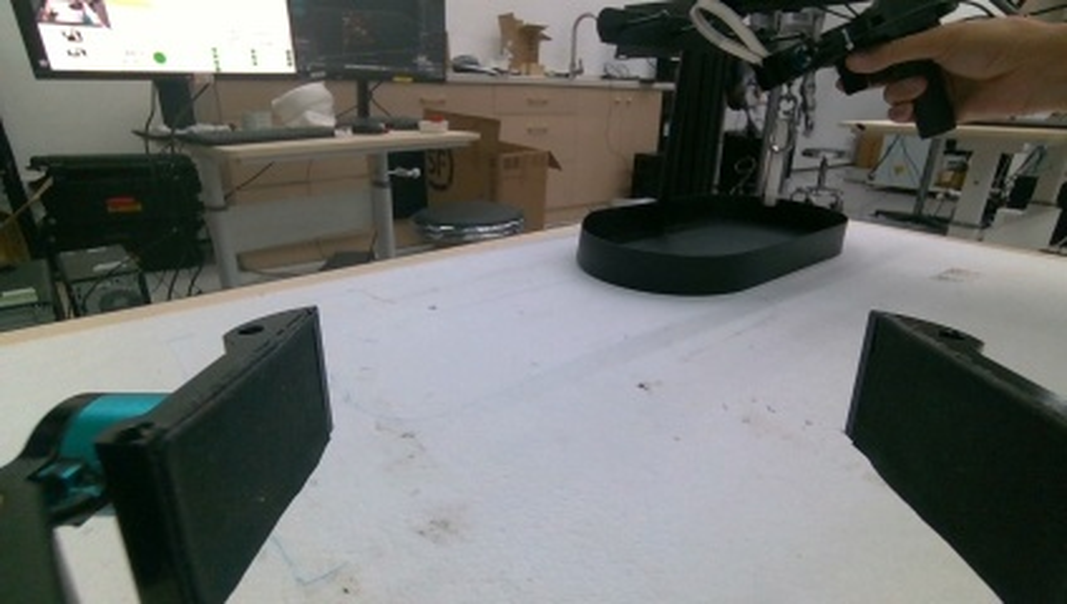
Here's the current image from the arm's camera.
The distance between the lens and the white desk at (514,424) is 24 centimeters.
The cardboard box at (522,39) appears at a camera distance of 285 centimeters.
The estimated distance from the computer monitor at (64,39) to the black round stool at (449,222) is 93 centimeters.
